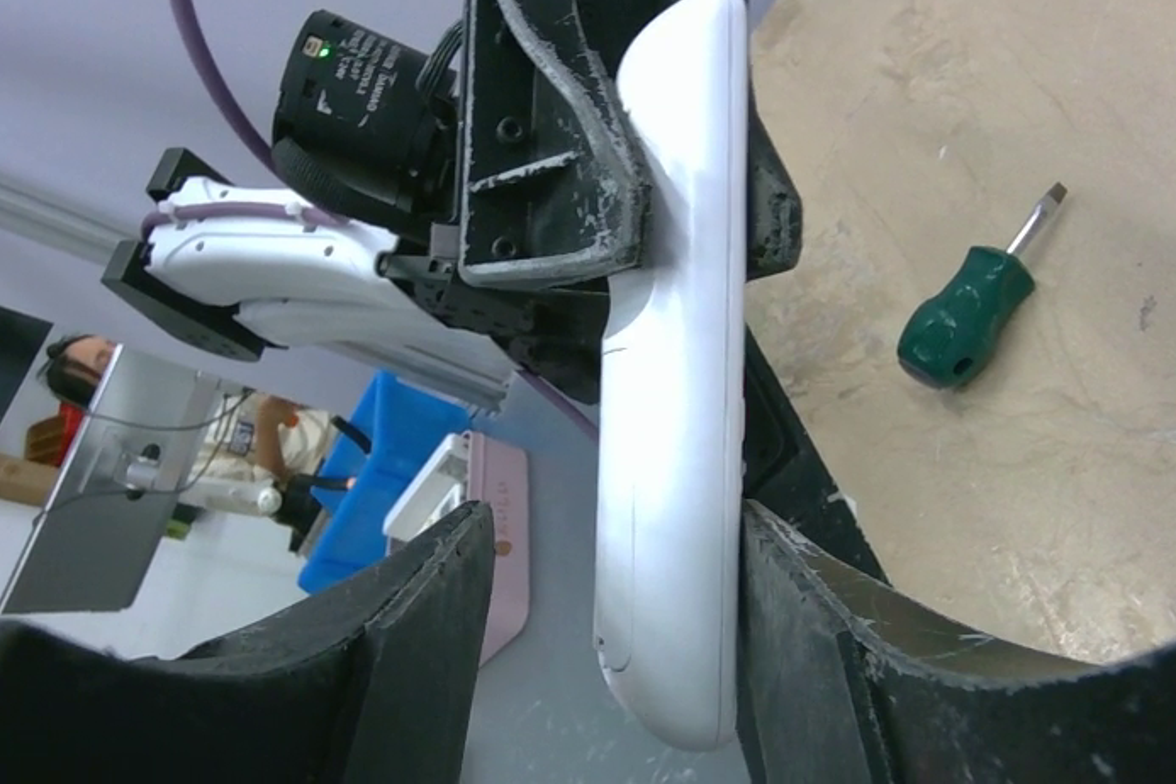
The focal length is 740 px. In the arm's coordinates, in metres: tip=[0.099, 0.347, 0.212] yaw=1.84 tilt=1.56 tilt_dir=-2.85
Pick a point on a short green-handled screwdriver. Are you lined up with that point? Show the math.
Short green-handled screwdriver: pixel (956, 324)
Spot straight below the gripper: (1112, 697)
Gap right in the picture: about 0.017 m (measured in the arm's xy plane; from this camera angle, the point appears left of the landing spot)
Gap up in the picture: about 0.135 m
Picture right, in the arm's axes = (cos(yaw), sin(yaw)) = (cos(1.84), sin(1.84)) = (-0.266, 0.964)
Picture up, in the arm's axes = (-sin(yaw), cos(yaw)) = (-0.964, -0.266)
Move = gap right * picture right + gap up * picture up = 0.017 * (-0.266, 0.964) + 0.135 * (-0.964, -0.266) = (-0.135, -0.020) m
Goal = tip + move = (0.099, 0.347) + (-0.135, -0.020) = (-0.036, 0.327) m
Distance to move = sqrt((-0.135)^2 + (-0.020)^2) = 0.136 m
Lined up (within 0.02 m)? 0.136 >= 0.02, so no
